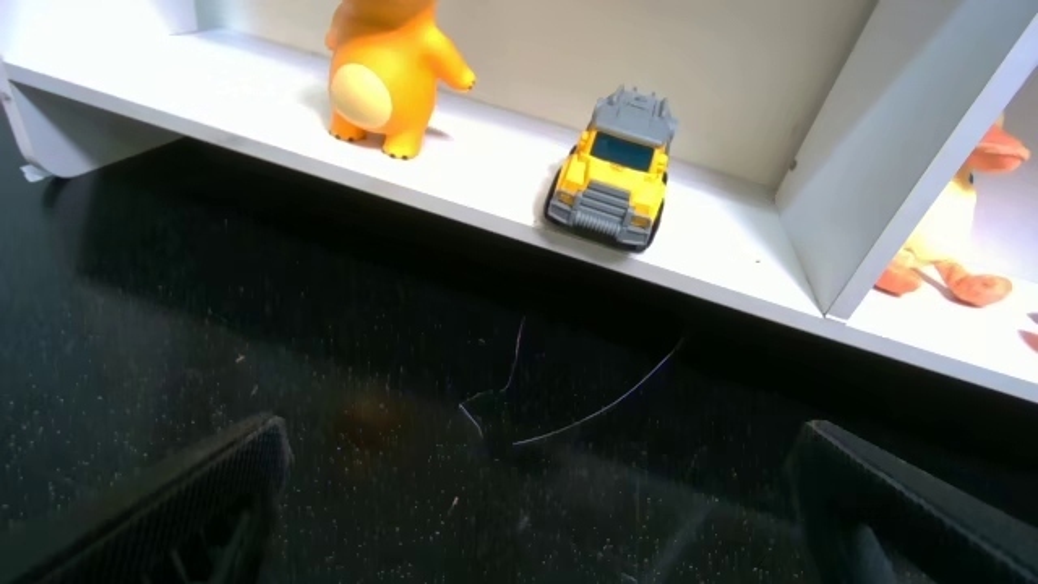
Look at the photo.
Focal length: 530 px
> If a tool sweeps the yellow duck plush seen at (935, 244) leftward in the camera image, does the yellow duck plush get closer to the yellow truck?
Yes.
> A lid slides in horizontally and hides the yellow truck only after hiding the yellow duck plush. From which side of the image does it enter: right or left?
Right.
